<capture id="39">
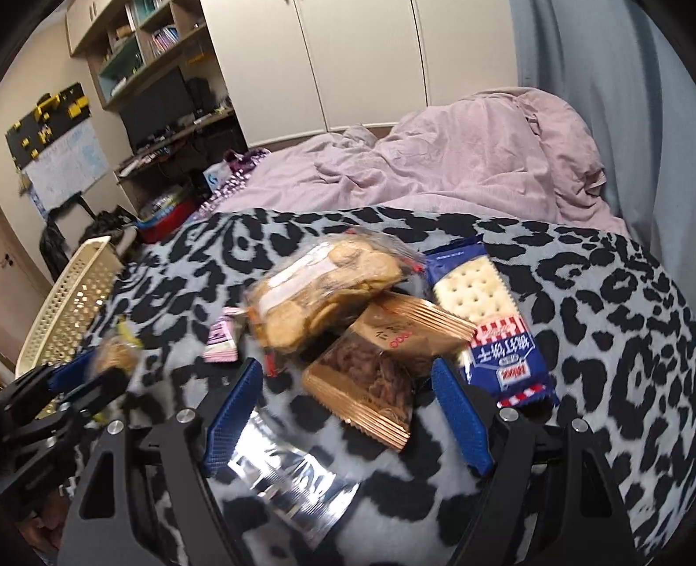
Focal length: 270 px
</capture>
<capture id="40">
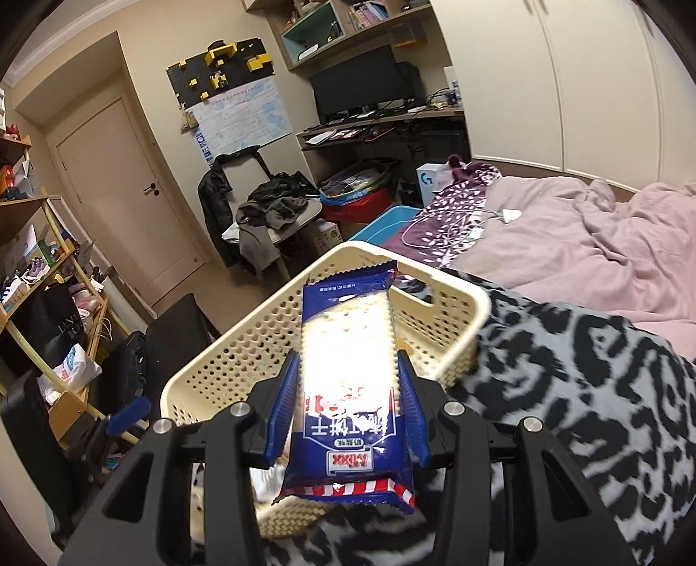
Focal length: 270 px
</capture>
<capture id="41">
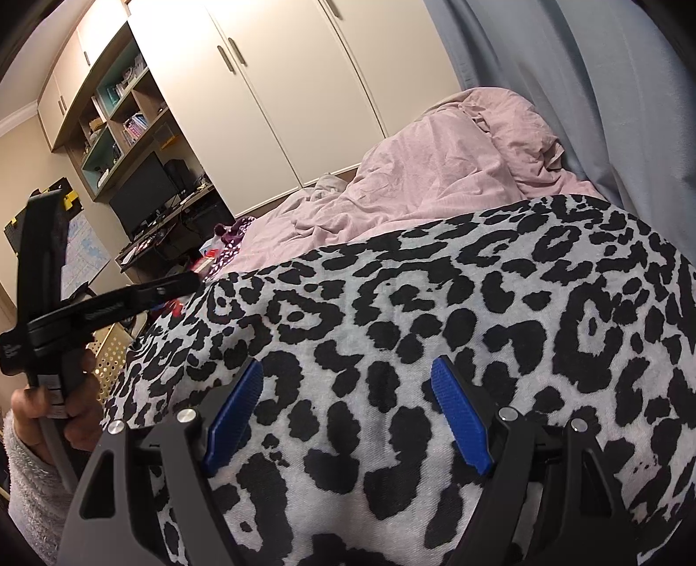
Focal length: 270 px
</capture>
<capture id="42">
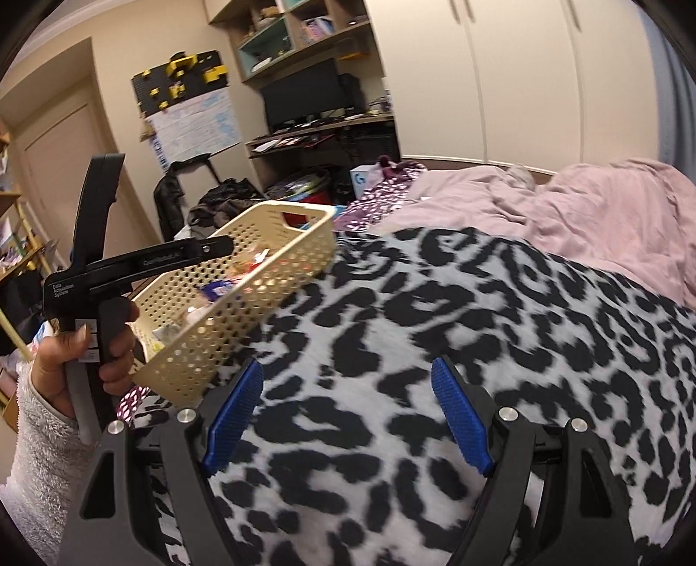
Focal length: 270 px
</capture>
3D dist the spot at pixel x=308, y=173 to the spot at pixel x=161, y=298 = 1.89 metres
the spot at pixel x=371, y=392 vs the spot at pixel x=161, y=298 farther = the spot at pixel x=161, y=298
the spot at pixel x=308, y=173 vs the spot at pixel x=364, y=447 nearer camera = the spot at pixel x=364, y=447
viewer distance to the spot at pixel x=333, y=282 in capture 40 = 0.14 metres
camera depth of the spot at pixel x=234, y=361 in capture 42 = 0.22 metres
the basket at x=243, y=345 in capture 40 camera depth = 0.28 metres
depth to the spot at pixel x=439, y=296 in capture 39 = 0.15 metres
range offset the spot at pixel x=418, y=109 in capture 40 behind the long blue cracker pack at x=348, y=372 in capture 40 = 1.12 metres
